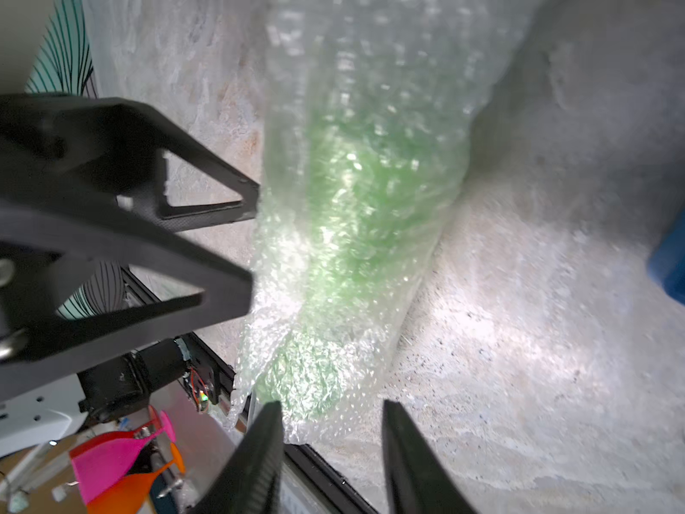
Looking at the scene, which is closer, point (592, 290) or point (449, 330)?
point (592, 290)

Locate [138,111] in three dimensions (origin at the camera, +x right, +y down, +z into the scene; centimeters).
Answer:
(-10.4, -6.9, 13.9)

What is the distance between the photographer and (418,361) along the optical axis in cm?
19.9

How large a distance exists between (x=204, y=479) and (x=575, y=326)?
684 millimetres

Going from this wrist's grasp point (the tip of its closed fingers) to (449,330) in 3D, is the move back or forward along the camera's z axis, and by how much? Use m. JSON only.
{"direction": "forward", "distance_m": 0.085}

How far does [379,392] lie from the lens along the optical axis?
0.226m

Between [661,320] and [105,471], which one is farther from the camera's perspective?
[105,471]

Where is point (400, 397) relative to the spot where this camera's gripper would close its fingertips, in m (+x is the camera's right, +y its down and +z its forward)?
(0.047, 0.046, 0.120)

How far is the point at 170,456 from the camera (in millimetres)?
682

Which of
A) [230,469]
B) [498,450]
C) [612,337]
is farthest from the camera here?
[498,450]

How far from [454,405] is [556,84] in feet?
0.560

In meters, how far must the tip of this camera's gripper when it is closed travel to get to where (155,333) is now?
0.065

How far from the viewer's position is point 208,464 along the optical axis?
0.526 meters

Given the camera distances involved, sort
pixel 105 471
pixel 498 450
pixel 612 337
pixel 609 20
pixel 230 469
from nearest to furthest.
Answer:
pixel 230 469 → pixel 609 20 → pixel 612 337 → pixel 498 450 → pixel 105 471

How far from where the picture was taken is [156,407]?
0.673 metres

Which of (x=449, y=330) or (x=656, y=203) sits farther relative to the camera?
(x=449, y=330)

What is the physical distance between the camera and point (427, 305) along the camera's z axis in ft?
0.610

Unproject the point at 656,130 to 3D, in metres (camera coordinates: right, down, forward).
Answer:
(0.116, -0.044, 0.113)

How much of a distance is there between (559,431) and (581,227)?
0.100m

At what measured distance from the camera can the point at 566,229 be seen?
0.445 ft

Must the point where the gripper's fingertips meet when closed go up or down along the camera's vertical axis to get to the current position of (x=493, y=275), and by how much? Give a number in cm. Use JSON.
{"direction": "up", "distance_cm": 4.1}

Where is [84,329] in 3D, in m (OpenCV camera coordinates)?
(-0.083, 0.022, 0.088)

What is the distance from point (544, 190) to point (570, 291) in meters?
0.045

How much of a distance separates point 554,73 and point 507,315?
0.350ft

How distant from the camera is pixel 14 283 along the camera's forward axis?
76 mm

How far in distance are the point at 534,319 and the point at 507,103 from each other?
0.099 metres

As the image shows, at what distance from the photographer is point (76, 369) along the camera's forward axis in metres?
0.088
